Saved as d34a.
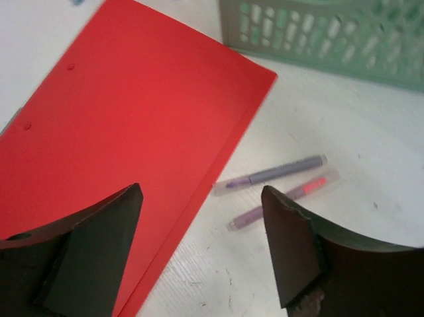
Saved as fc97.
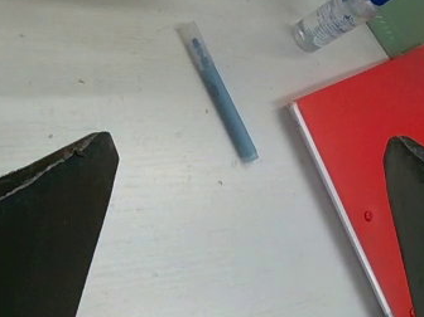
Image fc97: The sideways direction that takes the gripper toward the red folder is right.
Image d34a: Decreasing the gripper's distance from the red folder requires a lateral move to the left.
